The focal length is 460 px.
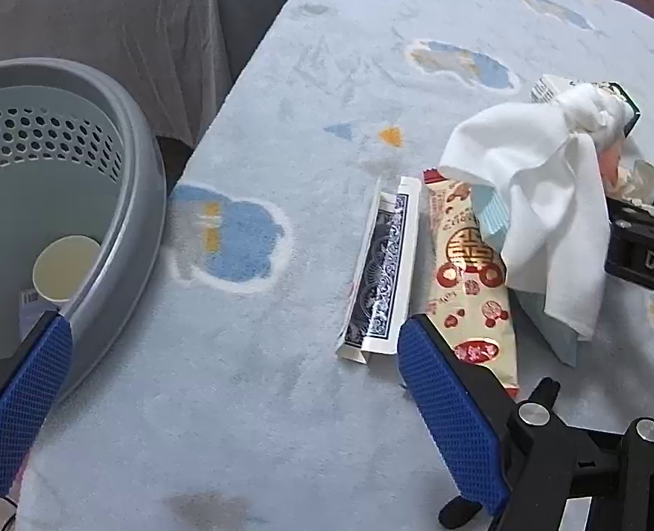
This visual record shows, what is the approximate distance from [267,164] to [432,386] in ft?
0.546

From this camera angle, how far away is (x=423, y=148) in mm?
255

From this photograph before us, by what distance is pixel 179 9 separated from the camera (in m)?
0.382

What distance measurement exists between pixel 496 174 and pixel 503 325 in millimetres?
58

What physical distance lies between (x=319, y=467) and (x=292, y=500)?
0.054ft

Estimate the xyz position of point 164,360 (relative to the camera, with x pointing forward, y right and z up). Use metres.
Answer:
(0.176, -0.065, -0.041)

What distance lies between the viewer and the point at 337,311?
19.9 cm

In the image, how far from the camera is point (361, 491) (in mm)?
161

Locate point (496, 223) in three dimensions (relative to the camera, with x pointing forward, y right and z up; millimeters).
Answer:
(165, 65, 14)

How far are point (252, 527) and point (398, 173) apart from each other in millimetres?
186

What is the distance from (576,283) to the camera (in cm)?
15.7

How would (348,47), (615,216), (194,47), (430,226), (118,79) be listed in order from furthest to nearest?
(118,79) > (194,47) > (348,47) > (430,226) > (615,216)

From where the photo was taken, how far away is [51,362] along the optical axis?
9.1 centimetres

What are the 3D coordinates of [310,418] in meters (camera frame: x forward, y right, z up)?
(0.173, -0.005, -0.060)

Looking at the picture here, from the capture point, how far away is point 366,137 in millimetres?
255

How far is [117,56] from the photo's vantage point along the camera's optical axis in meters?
0.435

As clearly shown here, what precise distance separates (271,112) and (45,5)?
1.244 feet

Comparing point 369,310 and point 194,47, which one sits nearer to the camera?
point 369,310

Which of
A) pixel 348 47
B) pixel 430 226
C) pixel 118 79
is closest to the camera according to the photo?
pixel 430 226

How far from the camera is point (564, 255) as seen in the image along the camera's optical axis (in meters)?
0.161

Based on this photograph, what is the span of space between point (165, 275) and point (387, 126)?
0.154 metres

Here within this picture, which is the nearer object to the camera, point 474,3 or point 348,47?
point 348,47

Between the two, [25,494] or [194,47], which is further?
[194,47]
